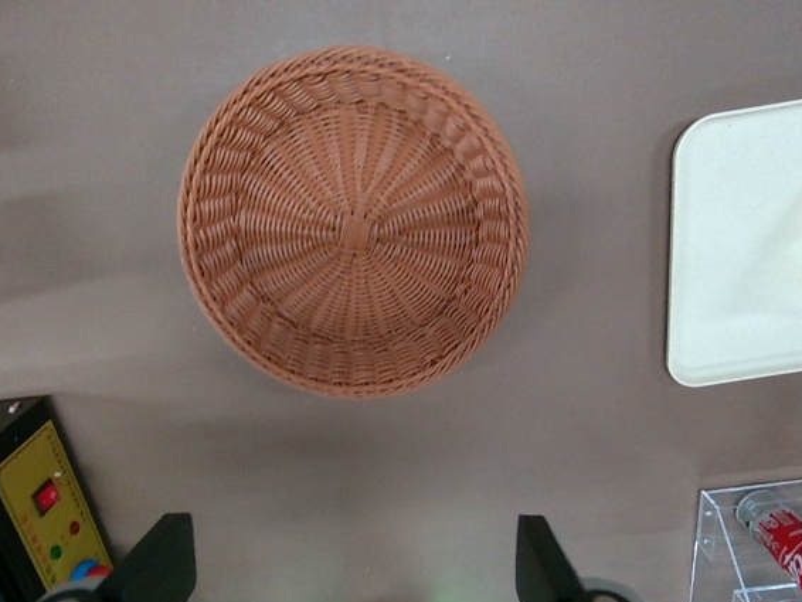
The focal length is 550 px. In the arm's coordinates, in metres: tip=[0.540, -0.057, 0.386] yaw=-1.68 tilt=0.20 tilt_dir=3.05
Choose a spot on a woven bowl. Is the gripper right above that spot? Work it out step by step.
Woven bowl: at (354, 213)
Where the gripper would land: (383, 261)
Gap right in the image ≈ -0.025 m
Gap up in the image ≈ 0.045 m
Image right, in the arm's axes = (cos(yaw), sin(yaw)) = (cos(-1.68), sin(-1.68)) = (-0.109, -0.994)
Image up, in the arm's axes = (-sin(yaw), cos(yaw)) = (0.994, -0.109)
Move = gap right * image right + gap up * image up = -0.025 * (-0.109, -0.994) + 0.045 * (0.994, -0.109) = (0.047, 0.020) m
Target = tip + move = (0.540, -0.057) + (0.047, 0.020) = (0.587, -0.037) m
Length of the move = sqrt(0.047^2 + 0.020^2) = 0.051 m
Lined up (within 0.02 m)? 0.051 >= 0.02, so no
